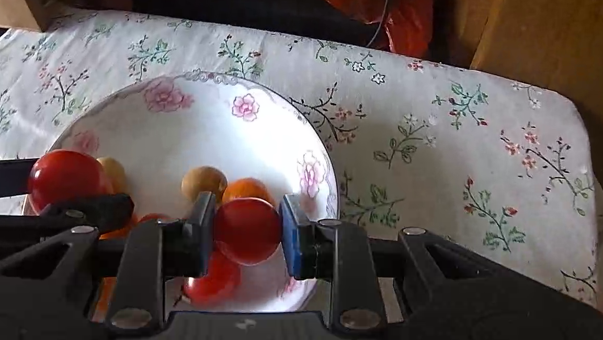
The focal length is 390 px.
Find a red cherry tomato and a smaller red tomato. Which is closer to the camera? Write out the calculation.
Red cherry tomato: at (248, 227), depth ≈ 12.9 cm
Smaller red tomato: at (222, 279), depth ≈ 17.5 cm
Compare the depths: 12.9 < 17.5
Answer: red cherry tomato
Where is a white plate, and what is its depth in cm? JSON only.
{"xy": [164, 128], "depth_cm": 25.6}
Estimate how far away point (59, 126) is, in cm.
28.7
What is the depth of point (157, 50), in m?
0.332
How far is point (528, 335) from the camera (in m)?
0.043
